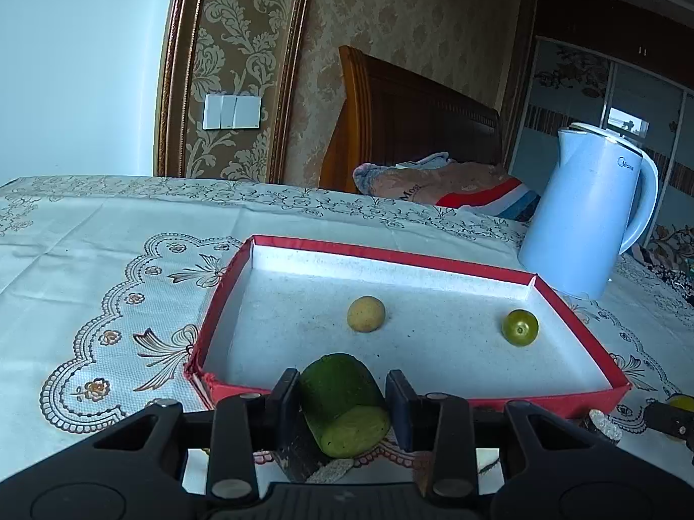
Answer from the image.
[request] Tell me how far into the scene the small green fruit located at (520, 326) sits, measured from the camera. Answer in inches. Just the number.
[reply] 12.0
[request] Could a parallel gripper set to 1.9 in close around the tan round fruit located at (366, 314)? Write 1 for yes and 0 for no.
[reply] 1
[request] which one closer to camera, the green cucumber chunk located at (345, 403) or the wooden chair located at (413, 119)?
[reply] green cucumber chunk
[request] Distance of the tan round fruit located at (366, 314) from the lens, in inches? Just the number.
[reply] 11.5
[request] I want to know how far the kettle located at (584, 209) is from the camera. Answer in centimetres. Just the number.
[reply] 42.1
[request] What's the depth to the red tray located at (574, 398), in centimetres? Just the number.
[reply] 21.9
